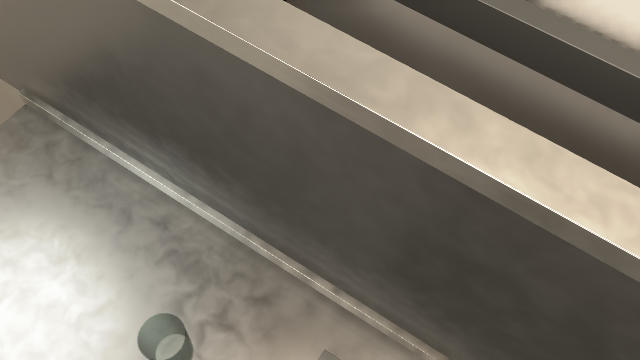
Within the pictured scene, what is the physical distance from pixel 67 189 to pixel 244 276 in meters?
0.551

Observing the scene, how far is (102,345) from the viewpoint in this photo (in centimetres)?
125.0

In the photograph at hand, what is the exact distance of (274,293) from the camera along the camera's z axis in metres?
1.349

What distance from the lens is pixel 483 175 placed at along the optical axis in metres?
0.600

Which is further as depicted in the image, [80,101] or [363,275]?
[80,101]

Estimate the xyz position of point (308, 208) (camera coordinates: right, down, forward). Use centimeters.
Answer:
(-2.3, 5.8, 105.7)

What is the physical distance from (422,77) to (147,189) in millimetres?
1020

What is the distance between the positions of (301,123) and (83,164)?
91.2 cm

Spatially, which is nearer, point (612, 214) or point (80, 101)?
point (612, 214)

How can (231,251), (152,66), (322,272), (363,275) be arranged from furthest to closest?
1. (231,251)
2. (322,272)
3. (363,275)
4. (152,66)

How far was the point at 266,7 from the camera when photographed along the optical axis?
0.690 meters

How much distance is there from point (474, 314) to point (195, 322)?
2.230 ft

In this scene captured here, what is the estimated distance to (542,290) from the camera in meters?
0.808

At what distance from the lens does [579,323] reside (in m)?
0.821

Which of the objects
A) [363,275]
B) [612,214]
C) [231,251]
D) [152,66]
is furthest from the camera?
[231,251]

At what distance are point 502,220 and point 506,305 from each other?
0.249 metres

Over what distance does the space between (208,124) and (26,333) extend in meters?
0.715

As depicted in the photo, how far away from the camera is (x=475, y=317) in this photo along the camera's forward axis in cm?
101.1

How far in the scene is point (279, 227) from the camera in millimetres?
1227

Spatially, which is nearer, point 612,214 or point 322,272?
point 612,214

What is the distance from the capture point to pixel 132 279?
1.333 metres

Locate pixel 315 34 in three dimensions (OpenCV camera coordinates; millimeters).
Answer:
(-6, -188, 675)

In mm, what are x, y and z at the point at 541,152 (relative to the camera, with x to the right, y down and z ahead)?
(262, -32, 617)
